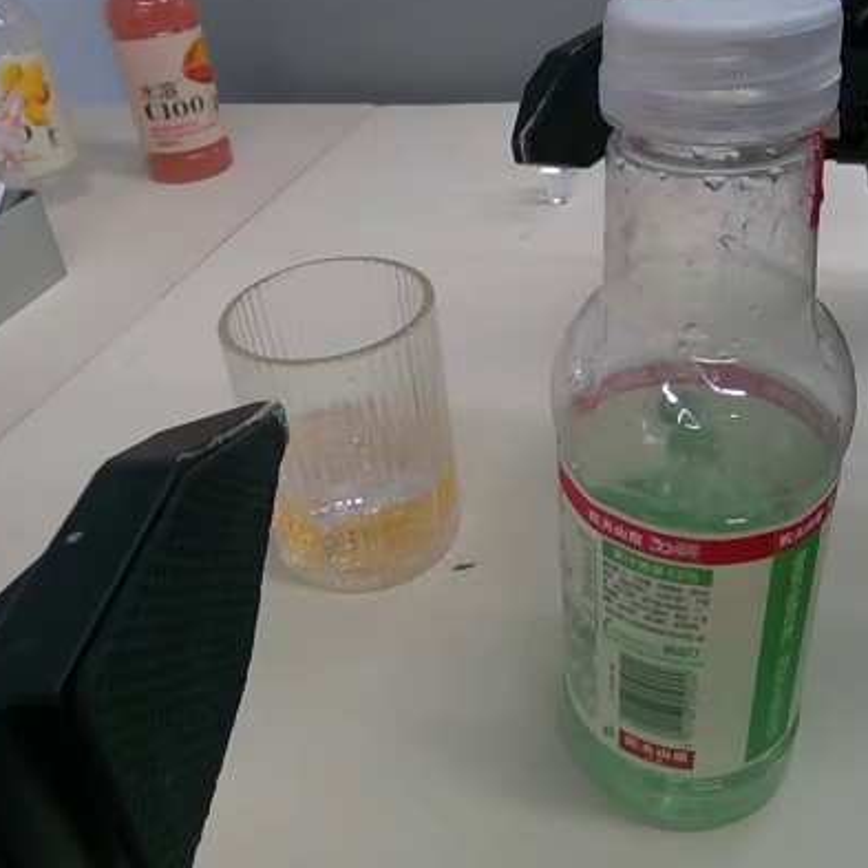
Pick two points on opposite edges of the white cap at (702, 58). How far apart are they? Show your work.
Actual size ≈ 3.8 cm
Opposite edges: (604, 58), (838, 58)
Size in the image = 838 − 604 = 234 px
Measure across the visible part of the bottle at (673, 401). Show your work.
Actual size ≈ 6.0 cm
Opposite edges: (553, 401), (853, 401)
Size in the image = 853 − 553 = 300 px
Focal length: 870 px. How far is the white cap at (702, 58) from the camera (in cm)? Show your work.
Distance from the camera = focal length × actual size / size in the image = 870 × 3.8 / 234 = 14.1 cm
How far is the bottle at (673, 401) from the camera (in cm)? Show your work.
Distance from the camera = focal length × actual size / size in the image = 870 × 6.0 / 300 = 17.4 cm
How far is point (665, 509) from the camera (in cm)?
17.0
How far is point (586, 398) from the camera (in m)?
0.176
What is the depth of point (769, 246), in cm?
15.5
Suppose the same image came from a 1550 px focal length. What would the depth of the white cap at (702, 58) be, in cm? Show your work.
Distance from the camera = focal length × actual size / size in the image = 1550 × 3.8 / 234 = 25.2 cm
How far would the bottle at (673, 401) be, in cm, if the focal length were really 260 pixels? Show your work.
Distance from the camera = focal length × actual size / size in the image = 260 × 6.0 / 300 = 5.2 cm
